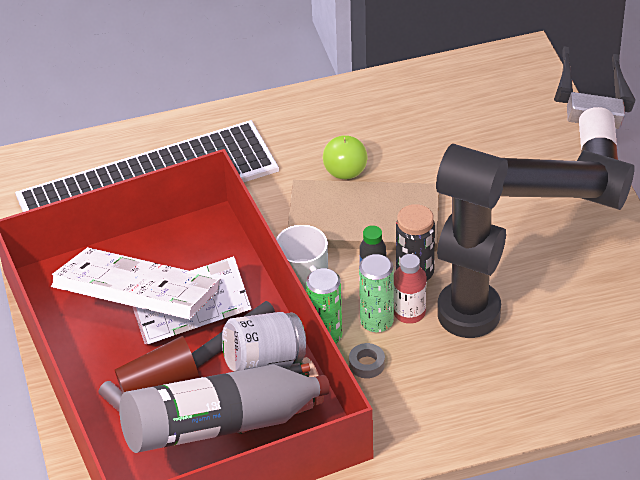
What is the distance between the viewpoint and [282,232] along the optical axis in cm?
304.8

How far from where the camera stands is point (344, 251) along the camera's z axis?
312.8 cm

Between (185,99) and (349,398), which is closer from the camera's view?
(349,398)

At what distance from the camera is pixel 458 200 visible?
9.157 feet

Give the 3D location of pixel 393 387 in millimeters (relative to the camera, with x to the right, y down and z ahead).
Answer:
(114, 229, 2928)

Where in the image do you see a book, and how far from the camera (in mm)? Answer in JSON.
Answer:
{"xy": [136, 283], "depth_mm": 2908}

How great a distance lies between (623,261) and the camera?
3094mm

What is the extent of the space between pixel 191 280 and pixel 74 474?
0.356 metres

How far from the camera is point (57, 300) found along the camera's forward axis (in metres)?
3.069

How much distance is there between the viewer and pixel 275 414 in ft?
9.005

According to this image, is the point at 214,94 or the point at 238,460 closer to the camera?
the point at 238,460

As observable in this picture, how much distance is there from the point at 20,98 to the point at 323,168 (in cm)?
173.3

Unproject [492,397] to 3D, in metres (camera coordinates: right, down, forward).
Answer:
(0.266, 0.242, 2.909)

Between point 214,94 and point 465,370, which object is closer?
point 465,370

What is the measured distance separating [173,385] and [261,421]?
0.465 ft

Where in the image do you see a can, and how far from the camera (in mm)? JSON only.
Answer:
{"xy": [327, 299], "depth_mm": 2902}

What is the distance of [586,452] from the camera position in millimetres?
3985

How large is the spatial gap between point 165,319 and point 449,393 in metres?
0.461

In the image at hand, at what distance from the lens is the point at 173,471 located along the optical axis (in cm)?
282.7
